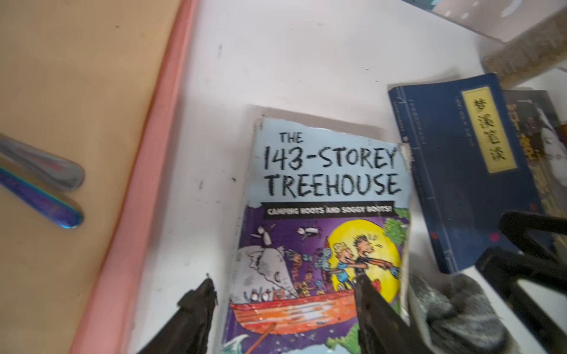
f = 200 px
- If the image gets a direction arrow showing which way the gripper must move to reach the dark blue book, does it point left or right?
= right
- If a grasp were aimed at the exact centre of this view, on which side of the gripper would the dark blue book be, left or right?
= right
